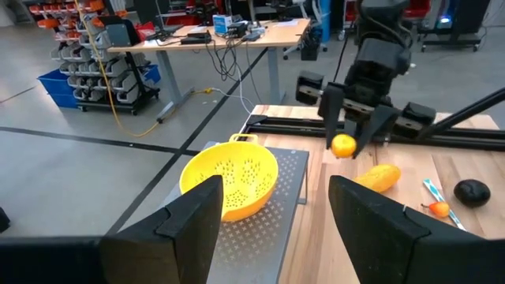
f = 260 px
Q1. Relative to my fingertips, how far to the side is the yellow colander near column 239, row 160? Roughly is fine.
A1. left: 0.04 metres

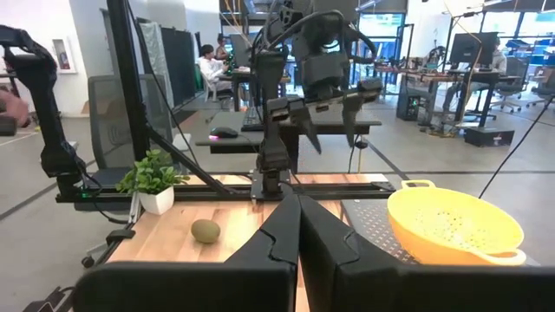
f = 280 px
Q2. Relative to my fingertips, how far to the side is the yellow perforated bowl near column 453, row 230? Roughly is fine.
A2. right: 0.25 metres

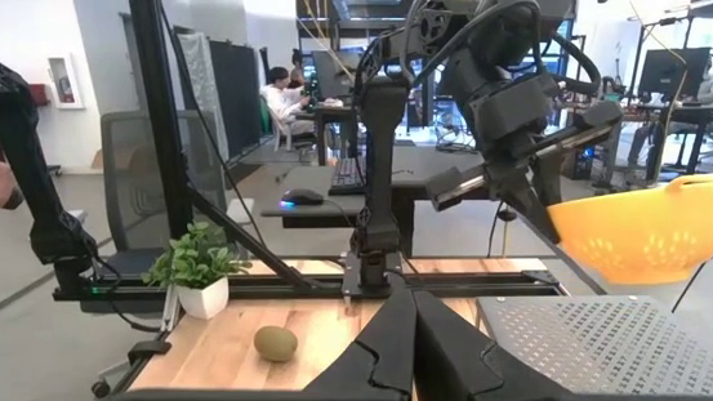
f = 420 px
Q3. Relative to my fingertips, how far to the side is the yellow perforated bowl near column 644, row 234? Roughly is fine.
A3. right: 0.18 metres

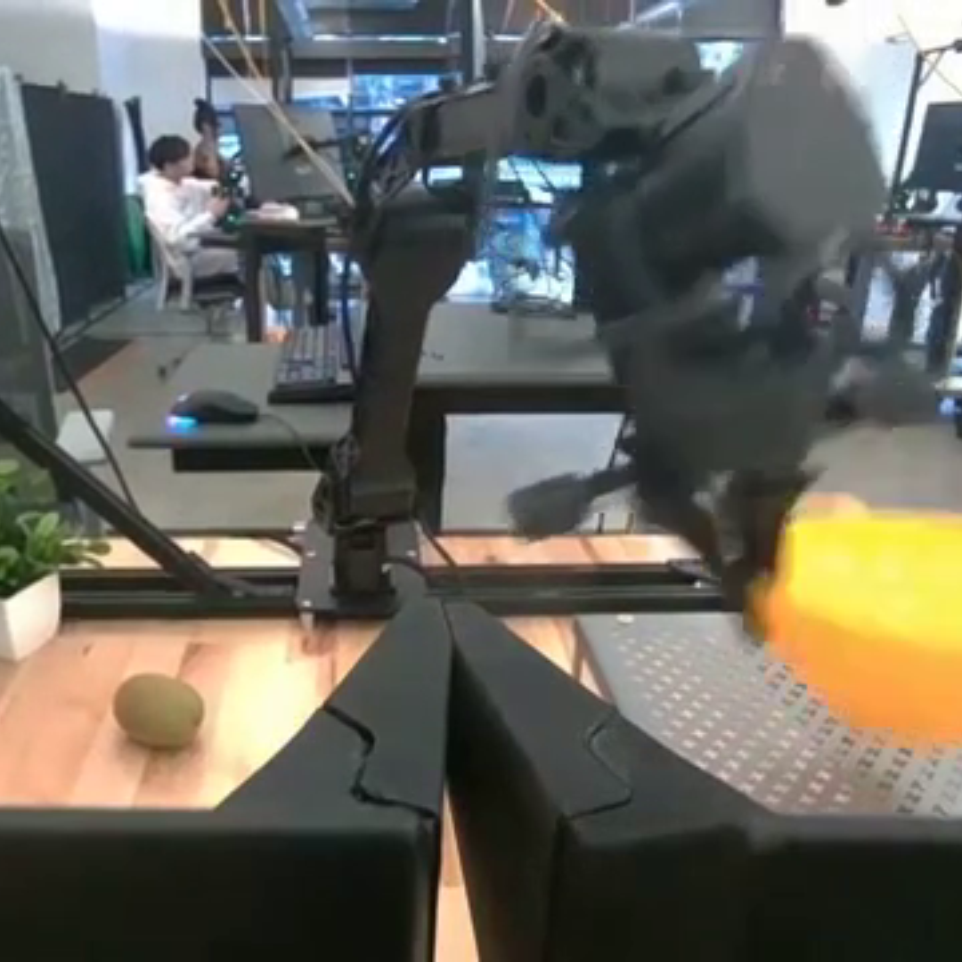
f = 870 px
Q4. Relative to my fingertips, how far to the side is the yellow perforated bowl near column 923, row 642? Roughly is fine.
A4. right: 0.19 metres

